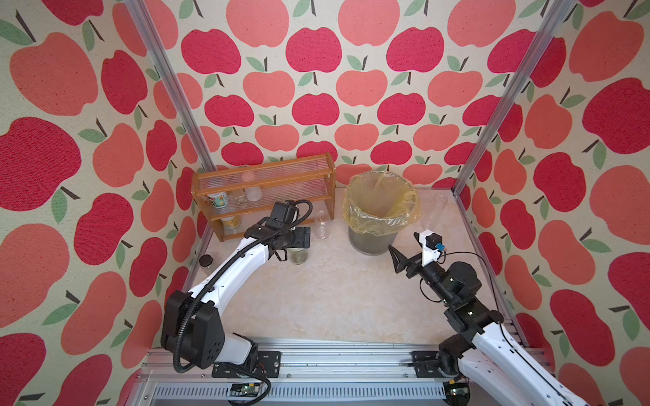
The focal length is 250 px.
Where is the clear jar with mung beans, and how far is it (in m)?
(322, 218), 0.993 m
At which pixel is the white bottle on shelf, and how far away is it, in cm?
(253, 193), 97.1 cm
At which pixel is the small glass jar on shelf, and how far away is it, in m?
(242, 202), 0.964 m
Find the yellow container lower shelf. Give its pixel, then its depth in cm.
(232, 222), 103.4 cm
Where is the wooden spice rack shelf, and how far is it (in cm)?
(222, 197), 93.0 cm
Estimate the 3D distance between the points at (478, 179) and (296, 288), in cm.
92.4
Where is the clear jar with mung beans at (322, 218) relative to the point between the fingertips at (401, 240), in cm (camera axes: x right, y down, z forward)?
-23.9, -5.8, 25.8
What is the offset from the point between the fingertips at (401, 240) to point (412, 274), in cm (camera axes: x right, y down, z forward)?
0.8, 8.5, -6.5
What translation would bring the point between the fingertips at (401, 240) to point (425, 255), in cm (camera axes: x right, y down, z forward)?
2.9, 2.7, -10.3
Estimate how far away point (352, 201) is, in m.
0.83
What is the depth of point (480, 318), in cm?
55.6
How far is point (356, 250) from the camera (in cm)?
100.7
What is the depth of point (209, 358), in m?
0.44
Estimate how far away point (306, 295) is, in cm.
89.9
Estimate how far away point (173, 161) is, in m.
0.89
